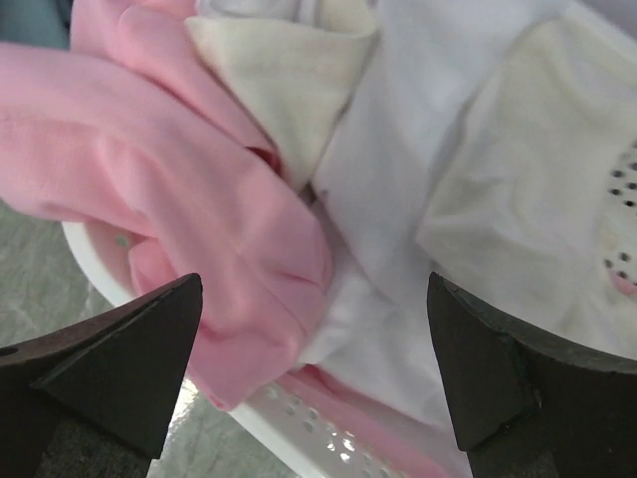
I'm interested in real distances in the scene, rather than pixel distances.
How far would I have to move to get from the spot at pixel [89, 248] to the spot at pixel [452, 238] in a straight line?
Approximately 15.8 centimeters.

For the spot at pixel [29, 31] and the spot at pixel [92, 202], whose distance to the camera is larger?
The spot at pixel [29, 31].

Check: the spot at pixel [171, 307] nearer than 20 centimeters to camera? Yes or no?
Yes.

What's the camera's distance to the spot at pixel [36, 446]?
Approximately 6.8 centimeters.

How far would I have to move to get from the spot at pixel [92, 202] to the spot at pixel [171, 307] in a straight line?
Approximately 7.2 centimeters.

Tell me the distance from the camera to the spot at pixel [88, 186].
Approximately 15.8 centimeters.

